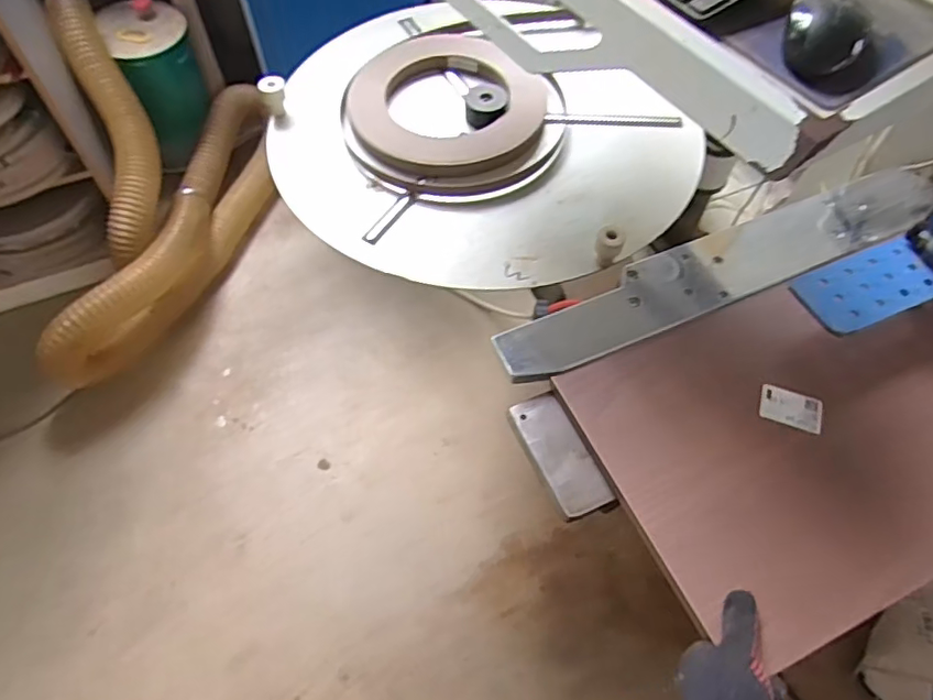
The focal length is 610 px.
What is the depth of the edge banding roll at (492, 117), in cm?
96.4
